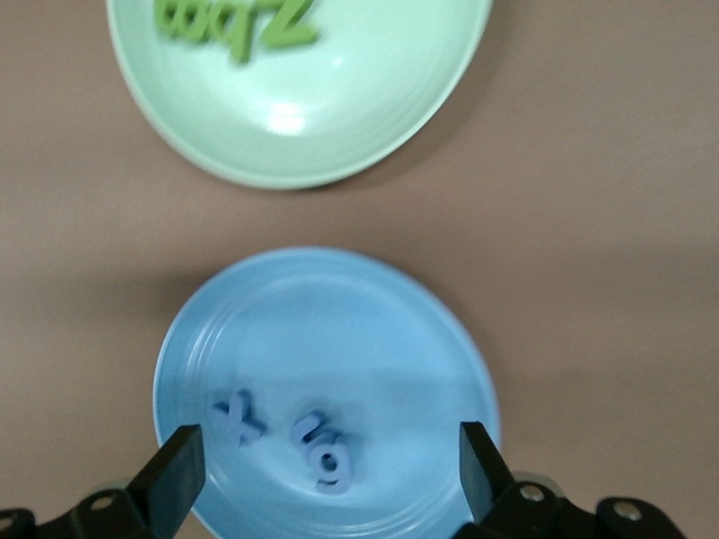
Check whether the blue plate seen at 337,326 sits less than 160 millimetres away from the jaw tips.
yes
